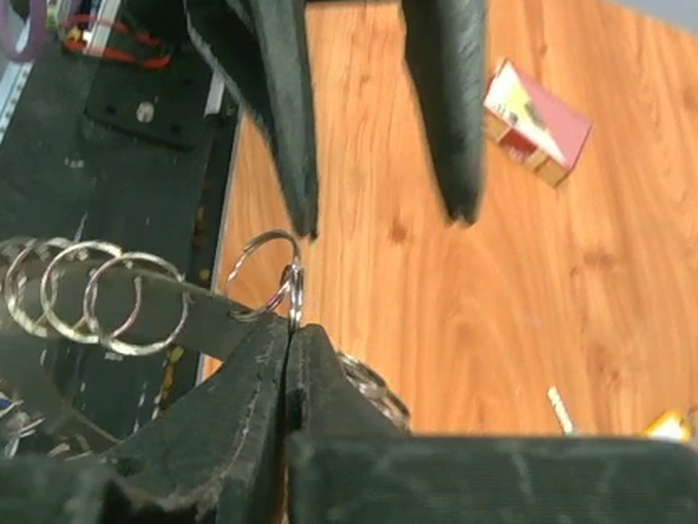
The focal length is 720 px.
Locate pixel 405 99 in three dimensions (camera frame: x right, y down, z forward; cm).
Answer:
(4.2, -12.2, 54.0)

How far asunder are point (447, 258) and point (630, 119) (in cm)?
27.0

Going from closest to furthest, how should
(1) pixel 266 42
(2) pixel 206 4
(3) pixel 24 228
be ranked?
(1) pixel 266 42 < (2) pixel 206 4 < (3) pixel 24 228

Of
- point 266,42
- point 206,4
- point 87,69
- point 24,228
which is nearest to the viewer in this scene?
point 266,42

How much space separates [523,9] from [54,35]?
1.369ft

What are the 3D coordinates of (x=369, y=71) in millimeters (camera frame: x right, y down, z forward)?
(15, -144, 538)

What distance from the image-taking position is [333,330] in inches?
16.67

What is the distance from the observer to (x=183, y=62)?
18.08 inches

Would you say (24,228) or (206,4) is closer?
(206,4)

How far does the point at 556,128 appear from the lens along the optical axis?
1.841ft

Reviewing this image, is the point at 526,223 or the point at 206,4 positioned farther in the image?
the point at 526,223

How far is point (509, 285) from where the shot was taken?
49.5 cm

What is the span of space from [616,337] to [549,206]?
10.7 cm

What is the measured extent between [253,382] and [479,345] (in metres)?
0.372

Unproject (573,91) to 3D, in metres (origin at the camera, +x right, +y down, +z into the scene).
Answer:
(0.194, -0.148, 0.627)

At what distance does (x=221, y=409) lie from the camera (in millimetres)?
94

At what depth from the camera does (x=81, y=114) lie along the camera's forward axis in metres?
0.417

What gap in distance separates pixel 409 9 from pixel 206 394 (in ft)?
0.330

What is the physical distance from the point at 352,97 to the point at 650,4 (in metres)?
0.467

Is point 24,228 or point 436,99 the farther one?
point 24,228

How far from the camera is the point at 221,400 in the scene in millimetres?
97

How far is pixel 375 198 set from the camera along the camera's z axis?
483 millimetres

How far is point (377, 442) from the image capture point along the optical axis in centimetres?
3.5
